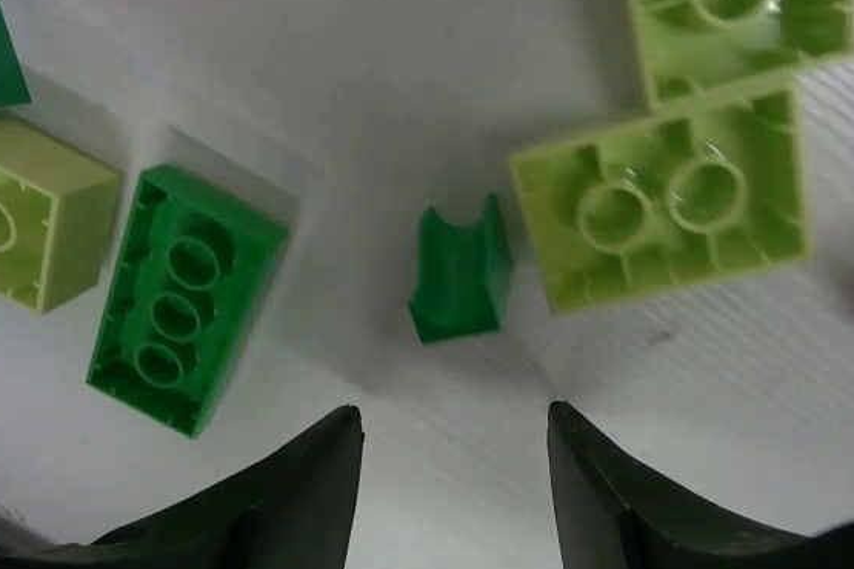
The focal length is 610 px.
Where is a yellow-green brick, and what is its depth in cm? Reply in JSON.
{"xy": [50, 199], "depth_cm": 12.8}
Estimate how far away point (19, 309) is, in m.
0.164
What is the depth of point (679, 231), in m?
0.112
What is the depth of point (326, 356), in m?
0.157
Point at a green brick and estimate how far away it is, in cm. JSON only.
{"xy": [200, 252], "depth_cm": 14.0}
